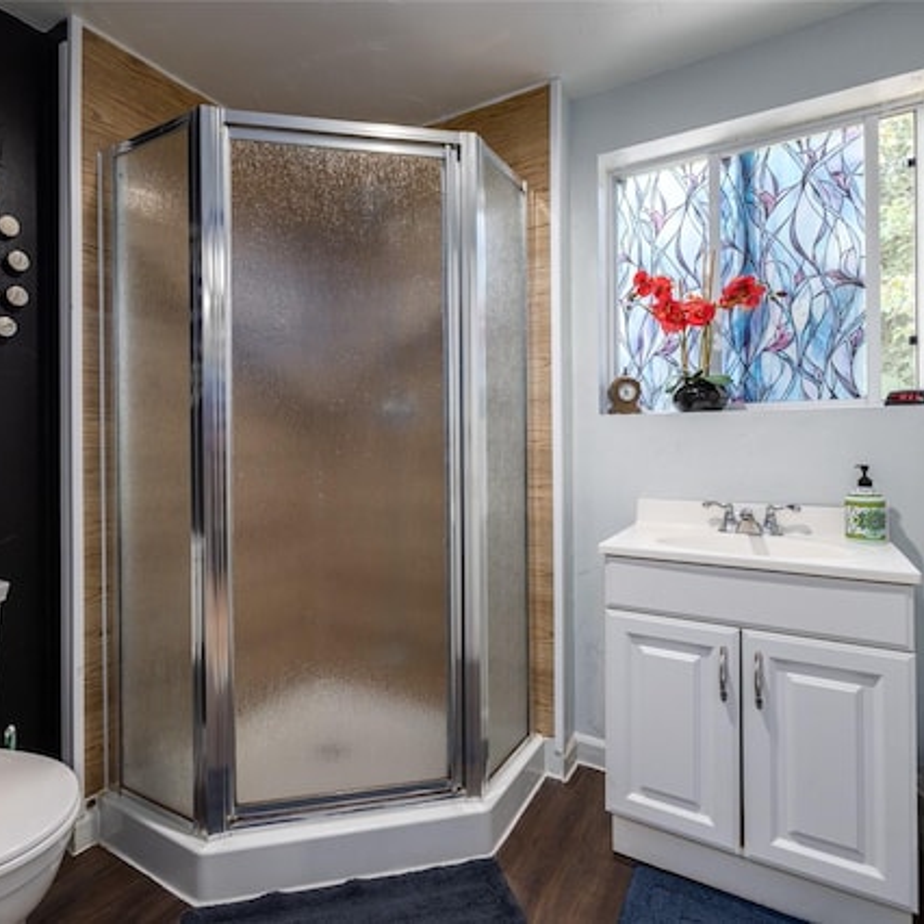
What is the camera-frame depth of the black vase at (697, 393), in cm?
194.6
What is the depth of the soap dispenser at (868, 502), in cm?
165.8
